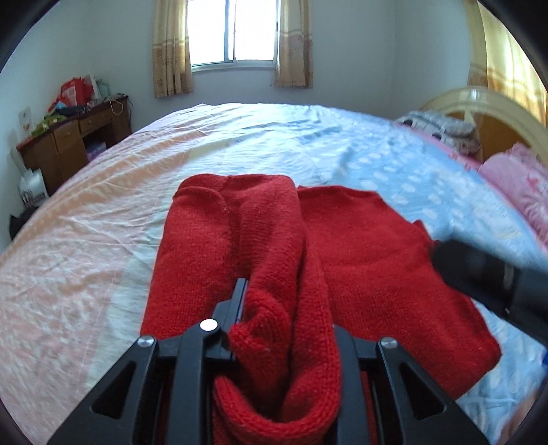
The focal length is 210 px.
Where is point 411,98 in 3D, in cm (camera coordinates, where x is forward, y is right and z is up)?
(132.3, 136.5, 129.1)

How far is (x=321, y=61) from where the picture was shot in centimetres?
144.9

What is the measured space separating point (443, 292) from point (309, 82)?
6.730 feet

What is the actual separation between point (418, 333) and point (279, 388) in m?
0.102

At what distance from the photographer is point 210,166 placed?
13.37 inches

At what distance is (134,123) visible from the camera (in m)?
1.704

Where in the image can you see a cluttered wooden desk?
[72, 137]

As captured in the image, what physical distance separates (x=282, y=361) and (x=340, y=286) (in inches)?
3.20

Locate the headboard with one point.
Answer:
(480, 99)

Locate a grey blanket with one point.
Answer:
(442, 127)

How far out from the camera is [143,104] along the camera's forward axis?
62.84 inches

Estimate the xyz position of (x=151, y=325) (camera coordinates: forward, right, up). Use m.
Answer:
(0.100, -0.067, -0.052)

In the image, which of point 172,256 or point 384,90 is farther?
point 384,90

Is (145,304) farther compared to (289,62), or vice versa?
(289,62)

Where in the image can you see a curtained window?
(233, 34)

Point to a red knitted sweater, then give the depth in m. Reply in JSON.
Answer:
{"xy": [377, 257], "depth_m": 0.161}

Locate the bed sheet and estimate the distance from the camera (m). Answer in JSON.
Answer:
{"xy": [308, 144], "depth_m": 0.433}

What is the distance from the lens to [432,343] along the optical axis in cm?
9.4

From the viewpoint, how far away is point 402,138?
26.25 inches

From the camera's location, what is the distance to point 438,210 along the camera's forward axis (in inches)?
10.46

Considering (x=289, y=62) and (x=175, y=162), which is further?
(x=289, y=62)

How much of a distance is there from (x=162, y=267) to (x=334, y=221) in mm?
164

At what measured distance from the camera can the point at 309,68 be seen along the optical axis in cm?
145.9
